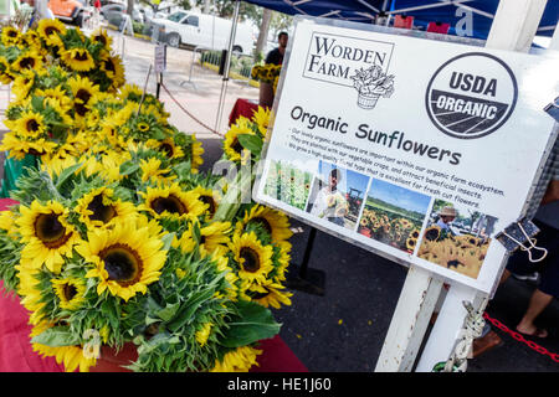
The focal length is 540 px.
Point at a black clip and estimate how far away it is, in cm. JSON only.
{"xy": [521, 238], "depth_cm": 69.2}
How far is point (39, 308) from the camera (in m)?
0.74
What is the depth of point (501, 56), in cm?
69.8
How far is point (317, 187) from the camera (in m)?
0.85
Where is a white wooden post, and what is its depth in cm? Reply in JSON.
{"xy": [409, 321], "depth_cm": 82.8}
